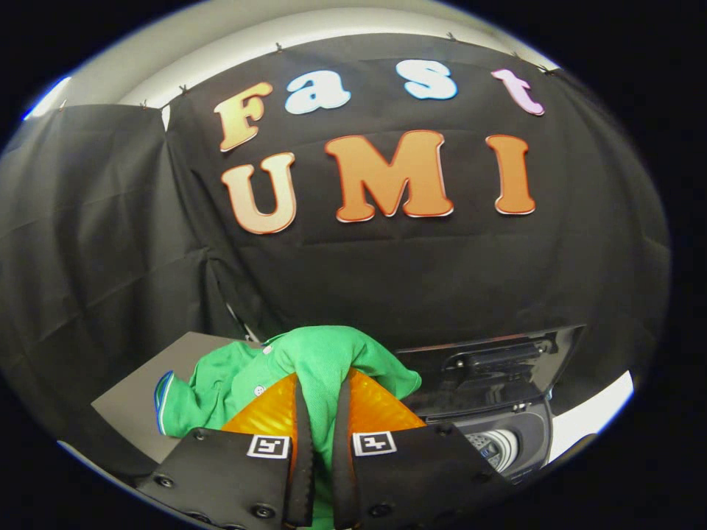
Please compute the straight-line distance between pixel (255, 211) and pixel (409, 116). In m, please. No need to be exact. I get 0.70 m.
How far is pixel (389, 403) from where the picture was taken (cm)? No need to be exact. That's 9 cm.
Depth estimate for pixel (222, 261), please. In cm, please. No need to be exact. 96 cm.
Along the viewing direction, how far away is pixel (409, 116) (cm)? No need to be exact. The camera is 64 cm from pixel (409, 116).
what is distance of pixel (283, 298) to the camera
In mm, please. Approximately 991 mm.
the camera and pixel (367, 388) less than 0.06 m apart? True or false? False
